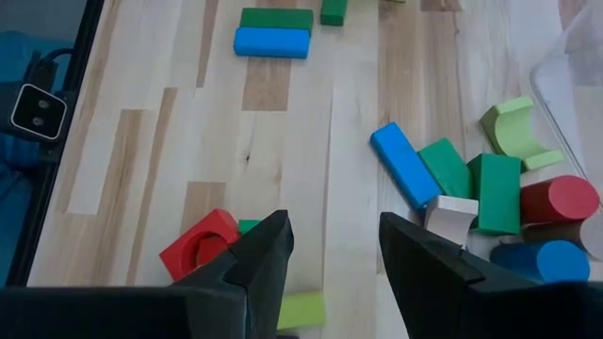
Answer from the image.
Determine how far the end effector tips are from the red cylinder at (x=560, y=199).
a. 9.9 cm
b. 59.8 cm
c. 18.0 cm
d. 32.8 cm
c.
Can you see if the blue bar at (x=279, y=42) is left of the fingertips?
a. Yes
b. No
a.
What vertical correction in the tool frame aligns the tool tip with the blue bar at (x=279, y=42)?
a. up by 7.0 cm
b. down by 7.0 cm
a.
